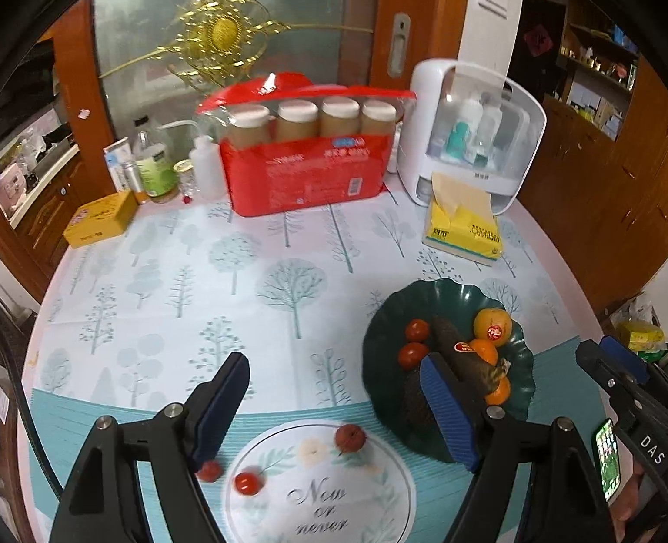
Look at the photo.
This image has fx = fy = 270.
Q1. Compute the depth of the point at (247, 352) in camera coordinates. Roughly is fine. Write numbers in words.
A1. twenty-nine centimetres

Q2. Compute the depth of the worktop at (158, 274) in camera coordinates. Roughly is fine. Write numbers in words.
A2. thirty-five centimetres

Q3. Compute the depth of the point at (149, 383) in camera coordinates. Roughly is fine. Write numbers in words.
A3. twenty-five centimetres

